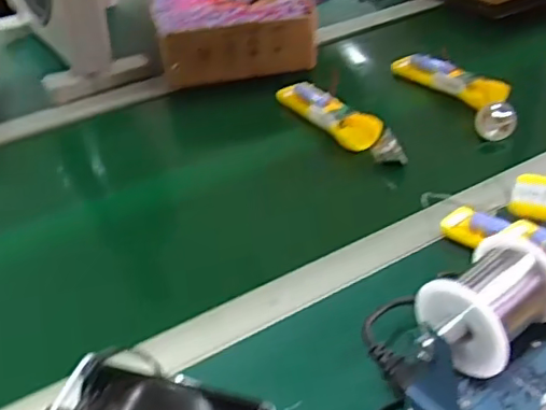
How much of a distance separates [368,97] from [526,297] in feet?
2.100

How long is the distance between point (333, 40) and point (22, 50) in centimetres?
49.4

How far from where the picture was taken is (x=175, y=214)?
105.3 centimetres

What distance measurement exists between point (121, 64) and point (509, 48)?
0.630m

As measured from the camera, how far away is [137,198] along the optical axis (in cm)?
105.9

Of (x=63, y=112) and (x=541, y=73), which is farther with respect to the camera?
(x=541, y=73)

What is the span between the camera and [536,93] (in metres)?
1.249

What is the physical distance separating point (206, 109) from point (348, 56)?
26.2 centimetres

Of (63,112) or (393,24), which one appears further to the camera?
(393,24)

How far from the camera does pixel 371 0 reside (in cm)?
108.3

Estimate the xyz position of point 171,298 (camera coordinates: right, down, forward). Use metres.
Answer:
(-0.168, 0.155, 1.102)

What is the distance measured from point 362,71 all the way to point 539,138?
401mm

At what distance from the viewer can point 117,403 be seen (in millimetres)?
392

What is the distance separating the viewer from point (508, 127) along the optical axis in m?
0.768

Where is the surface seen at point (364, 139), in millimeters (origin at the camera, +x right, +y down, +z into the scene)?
(105, -76, 754)

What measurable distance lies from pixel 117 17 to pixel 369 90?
0.474 m

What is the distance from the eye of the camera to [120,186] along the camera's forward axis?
1054mm

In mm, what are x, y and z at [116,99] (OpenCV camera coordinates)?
(-211, -143, 887)

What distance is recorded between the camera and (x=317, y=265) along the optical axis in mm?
620

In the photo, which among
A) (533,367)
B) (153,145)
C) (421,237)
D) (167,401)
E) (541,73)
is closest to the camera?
(167,401)

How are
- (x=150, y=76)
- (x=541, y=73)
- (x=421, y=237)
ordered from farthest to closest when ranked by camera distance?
(x=541, y=73) → (x=150, y=76) → (x=421, y=237)

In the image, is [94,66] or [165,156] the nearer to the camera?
[94,66]

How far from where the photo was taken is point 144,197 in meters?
1.059
